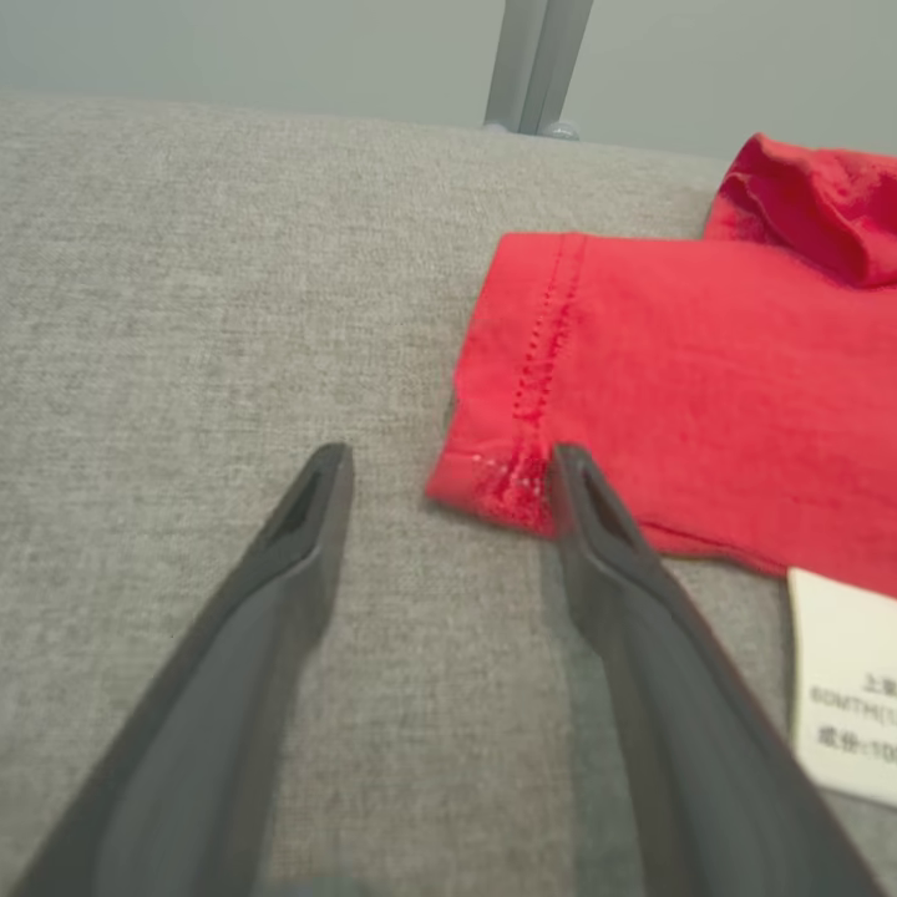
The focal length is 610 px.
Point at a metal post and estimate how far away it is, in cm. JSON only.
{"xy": [535, 62], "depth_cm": 50.6}
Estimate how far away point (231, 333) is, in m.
0.126
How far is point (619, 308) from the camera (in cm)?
11.8
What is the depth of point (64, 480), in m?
0.098
